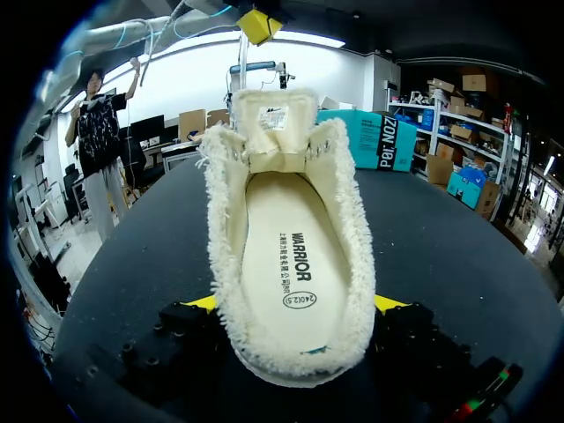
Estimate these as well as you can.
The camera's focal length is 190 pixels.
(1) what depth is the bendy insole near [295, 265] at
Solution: 4.0 inches.
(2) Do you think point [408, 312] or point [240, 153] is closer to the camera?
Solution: Point [408, 312].
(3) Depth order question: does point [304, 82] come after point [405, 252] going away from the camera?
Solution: Yes.
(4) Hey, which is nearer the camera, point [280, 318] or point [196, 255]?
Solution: Point [280, 318].
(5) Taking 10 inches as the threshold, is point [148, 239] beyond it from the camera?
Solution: No.
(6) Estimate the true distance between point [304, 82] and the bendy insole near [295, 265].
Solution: 136.3 inches.
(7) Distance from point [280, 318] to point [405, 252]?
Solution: 5.7 inches.
